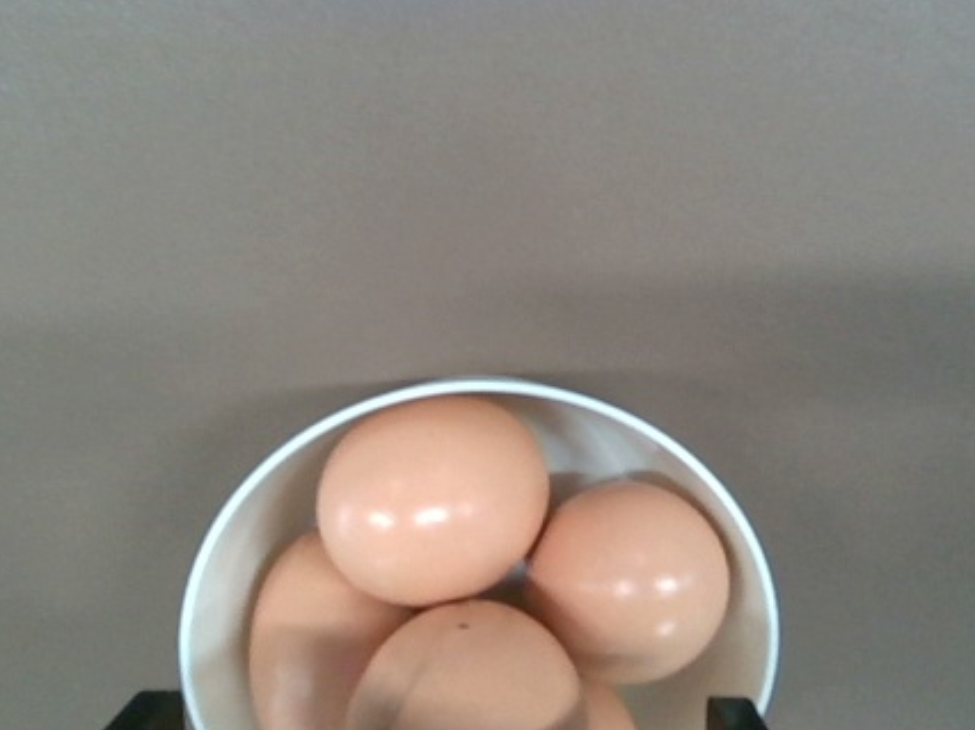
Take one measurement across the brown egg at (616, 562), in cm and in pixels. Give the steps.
Actual size ≈ 3.9 cm
Endpoints: (566, 502), (694, 657)
Size in the image = sqrt((694 - 566)^2 + (657 - 502)^2) = 201 px
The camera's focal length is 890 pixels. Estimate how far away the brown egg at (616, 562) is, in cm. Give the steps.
Distance from the camera = focal length * actual size / size in the image = 890 * 3.9 / 201 = 17.3 cm
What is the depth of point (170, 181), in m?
0.189
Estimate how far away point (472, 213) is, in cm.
19.4
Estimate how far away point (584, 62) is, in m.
0.186
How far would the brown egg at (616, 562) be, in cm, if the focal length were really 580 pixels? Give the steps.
Distance from the camera = focal length * actual size / size in the image = 580 * 3.9 / 201 = 11.3 cm
